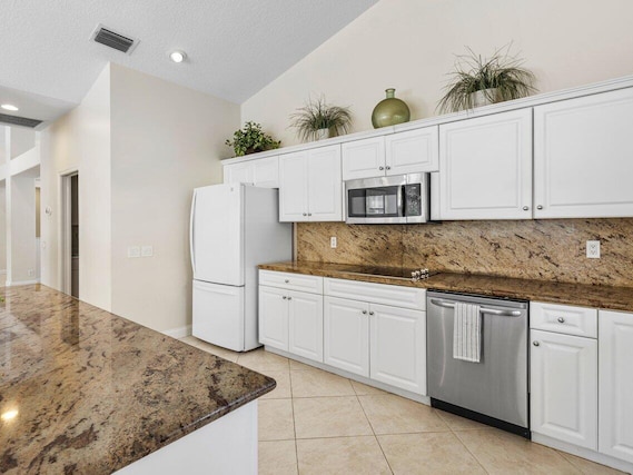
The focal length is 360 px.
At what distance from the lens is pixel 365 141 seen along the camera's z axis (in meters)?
3.11

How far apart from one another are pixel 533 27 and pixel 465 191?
4.30 ft

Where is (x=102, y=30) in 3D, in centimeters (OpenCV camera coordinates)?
(-187, -181, 305)

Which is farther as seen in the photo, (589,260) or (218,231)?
(218,231)

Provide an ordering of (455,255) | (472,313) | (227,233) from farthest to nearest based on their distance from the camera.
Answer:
(227,233) > (455,255) > (472,313)

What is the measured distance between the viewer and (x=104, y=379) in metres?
0.97

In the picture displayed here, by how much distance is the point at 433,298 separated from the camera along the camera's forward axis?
247cm

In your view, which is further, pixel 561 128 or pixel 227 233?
pixel 227 233

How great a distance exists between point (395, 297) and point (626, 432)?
1382mm

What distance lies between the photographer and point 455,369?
2.39 meters

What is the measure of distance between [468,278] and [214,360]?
2.13 m

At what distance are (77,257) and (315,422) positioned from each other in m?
4.49

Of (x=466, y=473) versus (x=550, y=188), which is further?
(x=550, y=188)

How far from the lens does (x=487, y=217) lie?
2.52 meters

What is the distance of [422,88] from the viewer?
319 cm

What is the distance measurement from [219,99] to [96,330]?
12.4ft

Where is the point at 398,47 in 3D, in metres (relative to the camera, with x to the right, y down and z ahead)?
(0.76, -1.76, 3.34)

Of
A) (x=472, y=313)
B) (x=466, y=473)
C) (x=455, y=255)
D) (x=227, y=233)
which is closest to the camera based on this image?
(x=466, y=473)

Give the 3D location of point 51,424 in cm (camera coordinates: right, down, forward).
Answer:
(-57, 40, 75)

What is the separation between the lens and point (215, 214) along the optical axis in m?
3.70

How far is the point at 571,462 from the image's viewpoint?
79.8 inches

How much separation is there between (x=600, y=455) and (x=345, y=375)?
1.68 meters

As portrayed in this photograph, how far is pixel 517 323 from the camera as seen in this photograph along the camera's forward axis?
2145 millimetres
